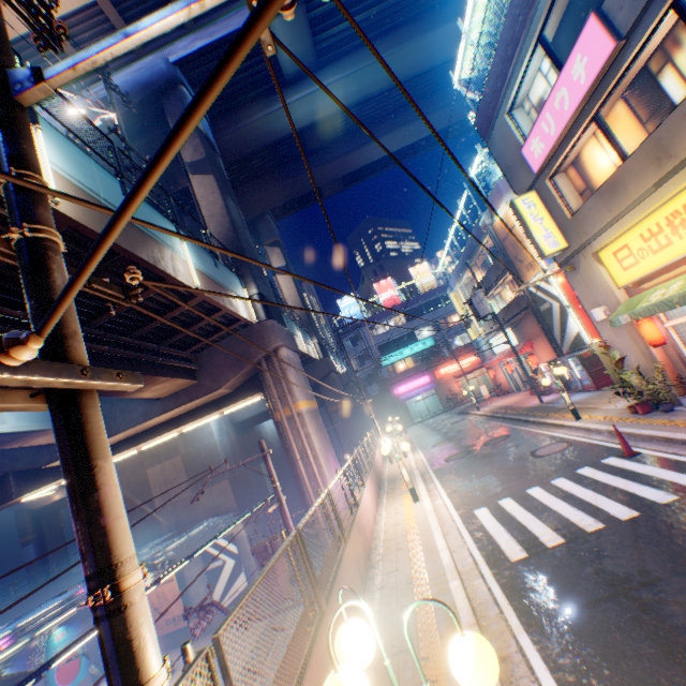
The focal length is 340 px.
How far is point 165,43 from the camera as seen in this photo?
58.0 ft

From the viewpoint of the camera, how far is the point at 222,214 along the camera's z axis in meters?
18.1

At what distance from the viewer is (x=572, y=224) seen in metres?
11.5

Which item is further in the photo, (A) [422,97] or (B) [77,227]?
(A) [422,97]

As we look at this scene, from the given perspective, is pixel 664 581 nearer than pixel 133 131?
Yes

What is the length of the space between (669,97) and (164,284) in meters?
11.4

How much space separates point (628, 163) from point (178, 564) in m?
21.7

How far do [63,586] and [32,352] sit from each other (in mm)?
32639

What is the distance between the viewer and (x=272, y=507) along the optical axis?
1005 cm

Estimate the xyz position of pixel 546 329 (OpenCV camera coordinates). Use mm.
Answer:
(12297, -811, 20766)

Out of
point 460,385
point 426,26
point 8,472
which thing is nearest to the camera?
point 8,472

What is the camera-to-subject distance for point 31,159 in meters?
2.10

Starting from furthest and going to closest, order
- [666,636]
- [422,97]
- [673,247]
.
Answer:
[422,97] > [673,247] > [666,636]

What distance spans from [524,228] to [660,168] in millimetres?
4722

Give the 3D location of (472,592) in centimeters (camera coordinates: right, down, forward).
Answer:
(233, 449, 618)

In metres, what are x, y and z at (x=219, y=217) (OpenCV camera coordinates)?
(-6.53, -6.64, 18.08)

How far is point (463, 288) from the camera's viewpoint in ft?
112

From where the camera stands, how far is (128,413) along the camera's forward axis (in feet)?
53.5

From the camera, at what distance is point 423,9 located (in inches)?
882

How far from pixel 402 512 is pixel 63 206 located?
40.0ft

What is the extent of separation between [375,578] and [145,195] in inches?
352

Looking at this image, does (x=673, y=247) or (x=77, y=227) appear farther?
(x=673, y=247)

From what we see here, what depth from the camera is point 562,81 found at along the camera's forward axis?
943 centimetres
